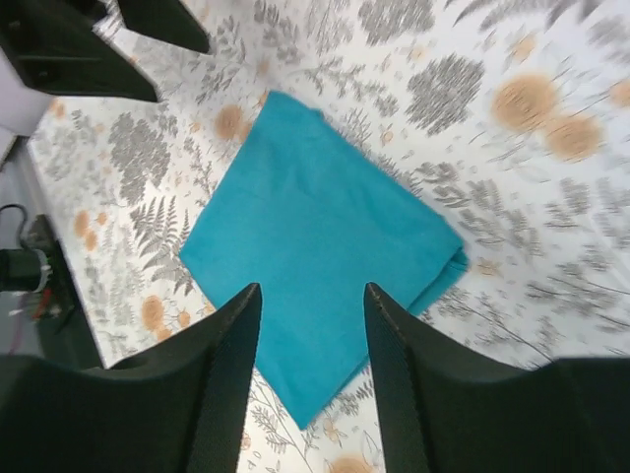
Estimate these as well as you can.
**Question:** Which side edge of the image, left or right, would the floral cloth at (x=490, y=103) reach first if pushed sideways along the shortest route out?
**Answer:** right

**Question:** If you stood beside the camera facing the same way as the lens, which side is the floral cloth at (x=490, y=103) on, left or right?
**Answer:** right

